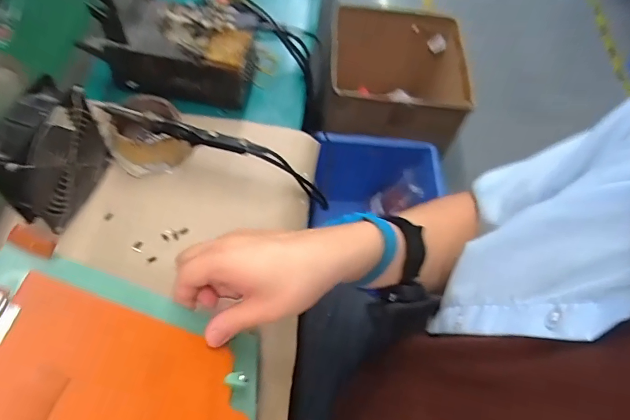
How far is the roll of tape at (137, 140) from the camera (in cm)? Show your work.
Edge pixels: (132, 96), (160, 173)
True span ≈ 10.2 cm
Span in the image = √((160 − 132)² + (173 − 96)²) = 82 px
Focal length ≈ 410 px
Depth = focal length × true span / span in the image = 410 × 10.2 / 82 = 51.0 cm
